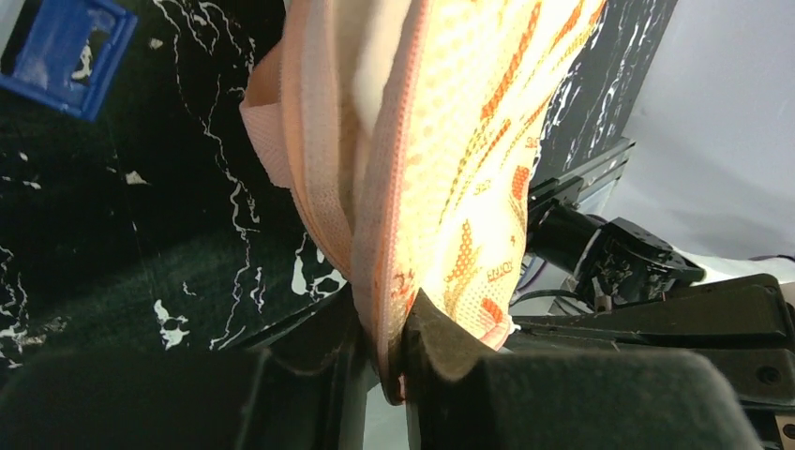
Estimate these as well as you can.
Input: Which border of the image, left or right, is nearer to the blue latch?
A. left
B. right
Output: A. left
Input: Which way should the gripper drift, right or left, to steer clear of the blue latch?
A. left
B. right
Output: B. right
